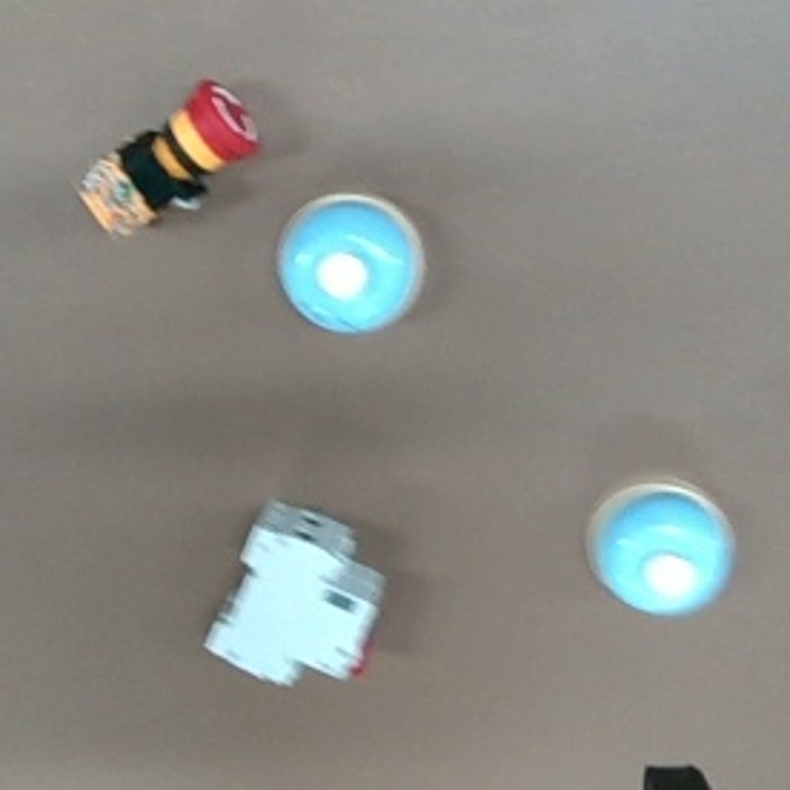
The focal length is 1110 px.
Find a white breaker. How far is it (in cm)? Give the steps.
Position in the image: (299, 596)
Opposite edges: (270, 683), (336, 521)
Size in pixels = √((336 - 270)² + (683 - 521)²) = 175 px
True size ≈ 8.6 cm
Depth = focal length × true size / size in pixels = 1110 × 8.6 / 175 = 54.5 cm
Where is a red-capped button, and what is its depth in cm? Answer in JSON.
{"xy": [164, 158], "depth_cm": 48.2}
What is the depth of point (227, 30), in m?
0.49
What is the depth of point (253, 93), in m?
0.49
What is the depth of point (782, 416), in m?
0.51
